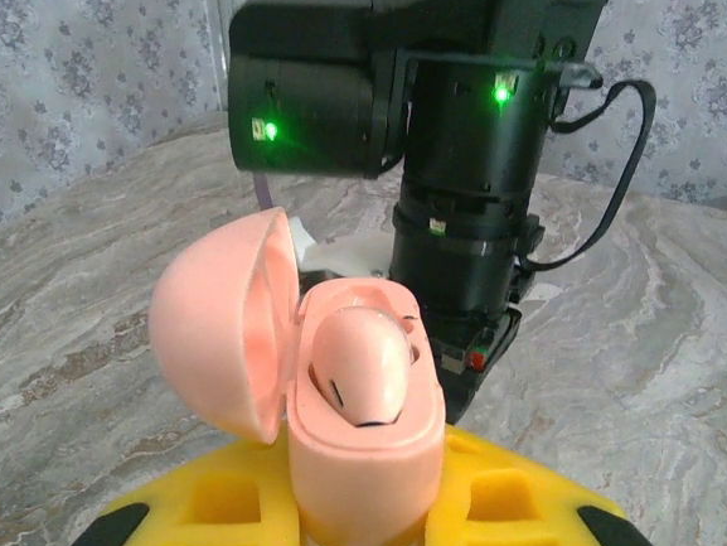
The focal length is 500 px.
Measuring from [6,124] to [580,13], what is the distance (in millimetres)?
541

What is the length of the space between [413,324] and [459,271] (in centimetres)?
13.8

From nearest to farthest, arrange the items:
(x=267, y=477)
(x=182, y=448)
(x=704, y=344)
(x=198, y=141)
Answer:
1. (x=267, y=477)
2. (x=182, y=448)
3. (x=704, y=344)
4. (x=198, y=141)

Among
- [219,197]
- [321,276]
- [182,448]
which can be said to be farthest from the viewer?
[219,197]

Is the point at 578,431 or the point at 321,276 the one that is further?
the point at 578,431

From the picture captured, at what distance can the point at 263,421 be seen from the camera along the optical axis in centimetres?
6.1

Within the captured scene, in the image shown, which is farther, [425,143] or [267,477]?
[425,143]

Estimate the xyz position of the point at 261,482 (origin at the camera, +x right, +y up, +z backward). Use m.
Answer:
(-0.014, -0.028, -0.066)

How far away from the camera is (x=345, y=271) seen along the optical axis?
24.9 cm

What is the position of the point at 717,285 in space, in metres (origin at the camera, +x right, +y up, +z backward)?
(0.311, -0.011, -0.436)

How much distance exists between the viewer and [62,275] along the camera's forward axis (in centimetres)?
41.7

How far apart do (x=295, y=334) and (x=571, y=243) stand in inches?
18.04

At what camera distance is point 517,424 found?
12.48 inches

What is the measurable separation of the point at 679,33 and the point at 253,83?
55.7 centimetres

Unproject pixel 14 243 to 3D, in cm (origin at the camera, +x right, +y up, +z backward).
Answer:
(-32.6, 2.7, -45.1)

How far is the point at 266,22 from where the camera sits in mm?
170

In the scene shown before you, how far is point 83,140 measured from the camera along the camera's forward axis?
0.56m

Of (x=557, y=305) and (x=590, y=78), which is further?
(x=557, y=305)

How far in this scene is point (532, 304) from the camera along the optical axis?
0.41 meters

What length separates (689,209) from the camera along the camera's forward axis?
0.54 m

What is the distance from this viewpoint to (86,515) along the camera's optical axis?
261 mm

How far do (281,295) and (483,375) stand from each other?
0.16 metres

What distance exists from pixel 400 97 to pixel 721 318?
368mm
